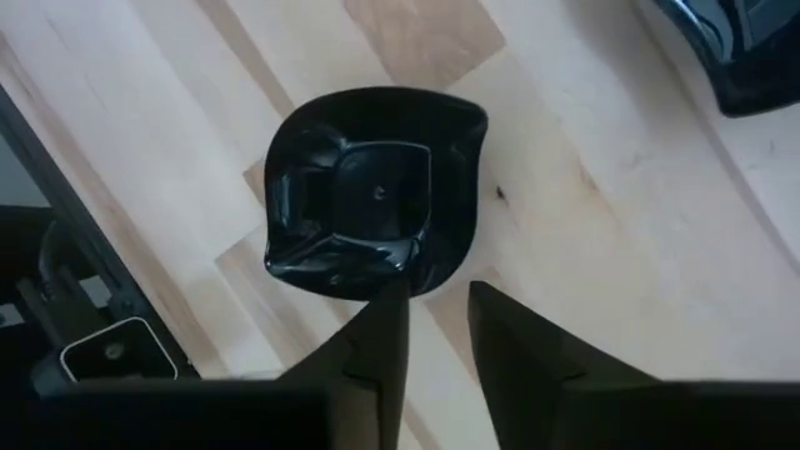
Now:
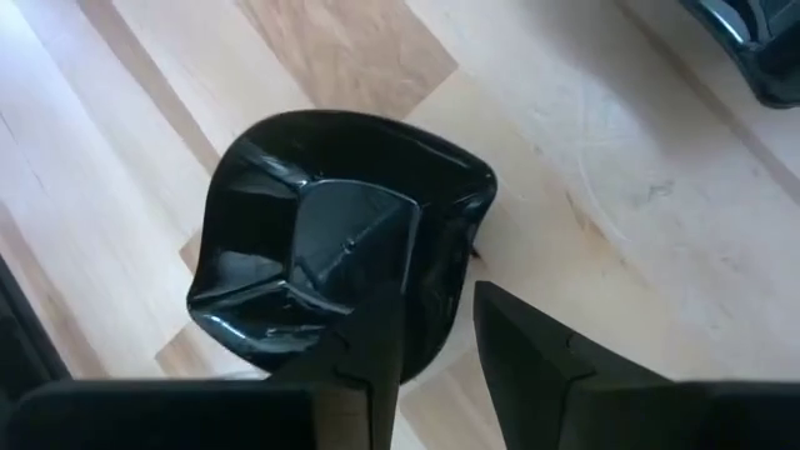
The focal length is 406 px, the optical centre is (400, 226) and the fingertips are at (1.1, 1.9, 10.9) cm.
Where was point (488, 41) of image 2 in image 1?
[532, 29]
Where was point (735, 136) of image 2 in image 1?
[699, 128]
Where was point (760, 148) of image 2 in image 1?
[714, 138]
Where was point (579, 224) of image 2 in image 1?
[582, 180]
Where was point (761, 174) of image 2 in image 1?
[711, 157]
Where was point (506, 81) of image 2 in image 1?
[542, 63]
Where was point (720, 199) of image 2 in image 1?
[682, 172]
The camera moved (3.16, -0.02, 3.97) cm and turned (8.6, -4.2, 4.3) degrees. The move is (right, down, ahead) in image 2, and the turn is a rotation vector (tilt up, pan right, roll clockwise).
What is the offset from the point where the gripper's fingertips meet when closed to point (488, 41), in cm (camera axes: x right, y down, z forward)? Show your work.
In image 1: (532, 29)
Lens distortion: small
With the camera's turn undone = (532, 29) rotated by (-8.6, 4.2, -4.3) degrees = (544, 86)
Disparity in x = 544 − 488 = 56 px
Pixels from centre = 544 − 400 = 144 px
Depth = (focal length × move right − pixels from centre × move ahead) ÷ disparity = (406 × 3.16 − 144 × 3.97) ÷ 56 = (1282.96 − 571.68) ÷ 56 = 711.28 ÷ 56 = 12.7 cm
Right of the camera = (x − centre x) × depth ÷ focal length = (488 − 400) × 12.7 ÷ 406 = 2.8 cm
Down from the camera = (y − centre y) × depth ÷ focal length = (41 − 226) × 12.7 ÷ 406 = -5.8 cm
Offset = (right, down, depth) − fingertips = (2.8, -5.8, 12.7) − (1.1, 1.9, 10.9) = (1.7, -7.7, 1.8) cm
Between the fingers? no
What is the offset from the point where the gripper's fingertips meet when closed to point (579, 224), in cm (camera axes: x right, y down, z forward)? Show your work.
In image 1: (582, 180)
Lens distortion: small
With the camera's turn undone = (582, 180) rotated by (-8.6, 4.2, -4.3) degrees = (615, 226)
Disparity in x = 615 − 579 = 36 px
Pixels from centre = 615 − 400 = 215 px
Depth = (focal length × move right − pixels from centre × move ahead) ÷ disparity = (406 × 3.16 − 215 × 3.97) ÷ 36 = (1282.96 − 853.55) ÷ 36 = 429.41 ÷ 36 = 11.9 cm
Right of the camera = (x − centre x) × depth ÷ focal length = (579 − 400) × 11.9 ÷ 406 = 5.2 cm
Down from the camera = (y − centre y) × depth ÷ focal length = (224 − 226) × 11.9 ÷ 406 = -0.1 cm
Offset = (right, down, depth) − fingertips = (5.2, -0.1, 11.9) − (1.1, 1.9, 10.9) = (4.1, -2.0, 1.0) cm
Between the fingers? no
